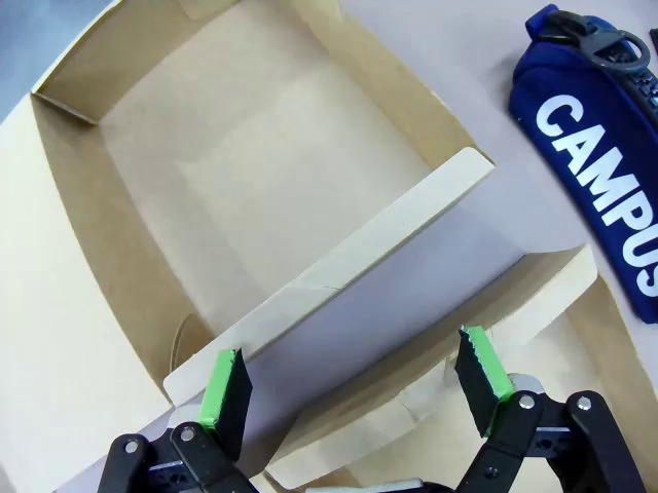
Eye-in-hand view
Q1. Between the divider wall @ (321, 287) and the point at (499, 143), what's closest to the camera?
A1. the divider wall @ (321, 287)

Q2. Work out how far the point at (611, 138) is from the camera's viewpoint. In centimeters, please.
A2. approximately 17.8cm

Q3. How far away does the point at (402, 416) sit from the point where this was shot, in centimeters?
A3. approximately 14.8cm

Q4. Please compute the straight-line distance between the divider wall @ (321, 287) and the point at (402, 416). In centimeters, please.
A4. approximately 6.7cm

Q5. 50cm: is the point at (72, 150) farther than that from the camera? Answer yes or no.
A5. no

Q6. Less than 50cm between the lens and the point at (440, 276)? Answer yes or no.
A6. yes

